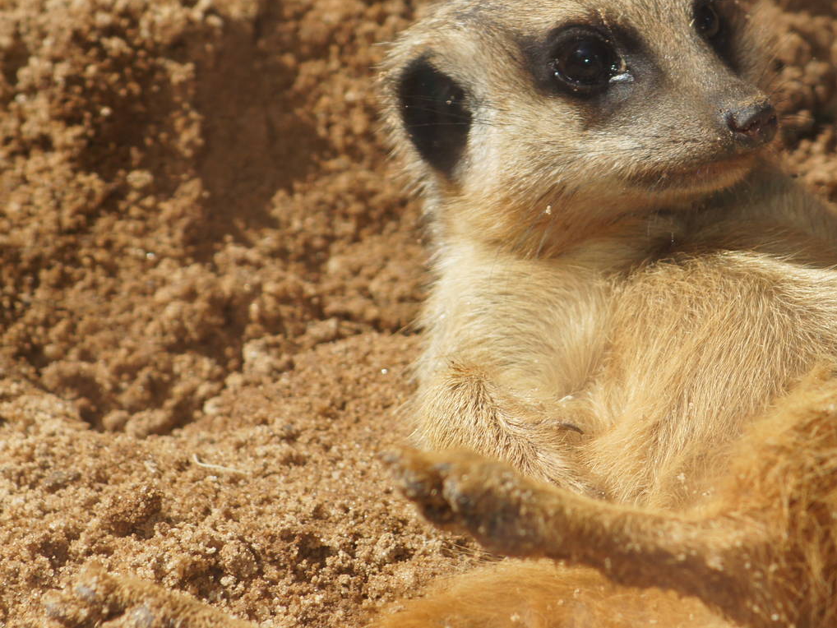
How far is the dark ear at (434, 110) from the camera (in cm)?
139.3
